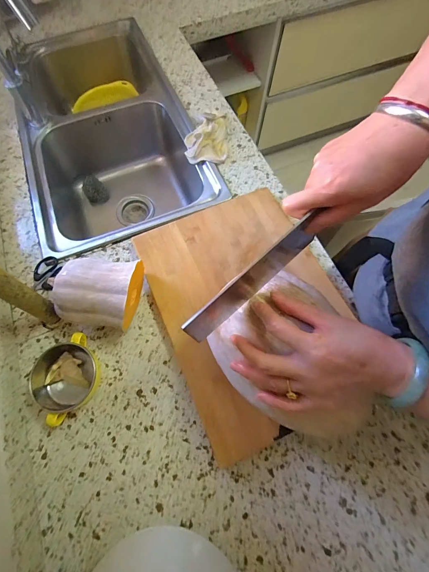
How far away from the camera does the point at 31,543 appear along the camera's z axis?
1.263 feet

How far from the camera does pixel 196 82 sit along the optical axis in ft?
2.32

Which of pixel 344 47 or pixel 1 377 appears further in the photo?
pixel 344 47

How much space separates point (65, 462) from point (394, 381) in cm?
44.6

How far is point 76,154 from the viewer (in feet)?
2.40

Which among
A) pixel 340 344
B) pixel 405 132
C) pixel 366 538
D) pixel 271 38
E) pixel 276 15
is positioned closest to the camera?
pixel 405 132

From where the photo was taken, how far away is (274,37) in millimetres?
1038

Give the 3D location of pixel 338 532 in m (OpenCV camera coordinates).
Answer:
(0.158, 0.320, 0.426)

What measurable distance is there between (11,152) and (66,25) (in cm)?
50.7

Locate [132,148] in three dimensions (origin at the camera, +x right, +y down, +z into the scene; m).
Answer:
(-0.246, -0.412, 0.800)

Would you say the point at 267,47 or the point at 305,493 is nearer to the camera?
the point at 305,493

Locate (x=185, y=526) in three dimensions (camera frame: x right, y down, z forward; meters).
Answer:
(-0.043, 0.320, 0.416)

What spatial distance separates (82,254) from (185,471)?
1.328ft

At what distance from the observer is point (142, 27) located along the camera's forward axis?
0.78 m

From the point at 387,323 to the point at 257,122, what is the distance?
124.6 centimetres

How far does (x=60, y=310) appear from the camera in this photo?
0.43m

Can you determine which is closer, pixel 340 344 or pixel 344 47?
pixel 340 344

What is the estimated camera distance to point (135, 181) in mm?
873

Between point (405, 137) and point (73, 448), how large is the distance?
55.1 cm

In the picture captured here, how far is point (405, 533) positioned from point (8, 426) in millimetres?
556

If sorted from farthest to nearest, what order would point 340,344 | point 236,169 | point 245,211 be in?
1. point 236,169
2. point 245,211
3. point 340,344

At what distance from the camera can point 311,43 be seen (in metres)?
1.11

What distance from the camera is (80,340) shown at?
0.45 meters
